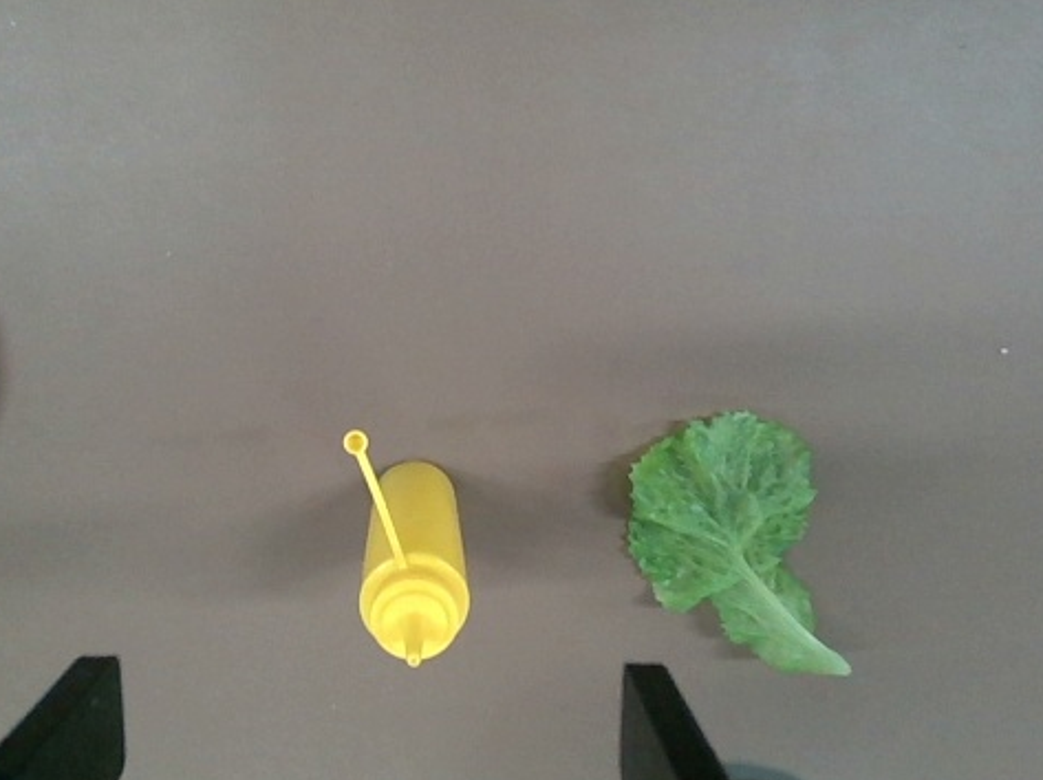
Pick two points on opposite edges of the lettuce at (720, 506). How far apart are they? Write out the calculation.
Actual span ≈ 13.7 cm
Opposite edges: (704, 421), (746, 644)
Apparent span = √((746 − 704)² + (644 − 421)²) = 227 px
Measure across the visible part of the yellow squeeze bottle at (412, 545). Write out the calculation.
Actual span ≈ 4.5 cm
Opposite edges: (368, 550), (462, 541)
Apparent span = √((462 − 368)² + (550 − 541)²) = 94 px
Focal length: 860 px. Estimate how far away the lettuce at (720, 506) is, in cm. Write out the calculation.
Depth = focal length × actual span / apparent span = 860 × 13.7 / 227 = 51.9 cm
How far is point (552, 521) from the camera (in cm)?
51.0
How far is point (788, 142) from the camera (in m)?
0.468
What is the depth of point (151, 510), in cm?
50.1
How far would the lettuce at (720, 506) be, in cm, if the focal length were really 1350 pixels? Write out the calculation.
Depth = focal length × actual span / apparent span = 1350 × 13.7 / 227 = 81.5 cm
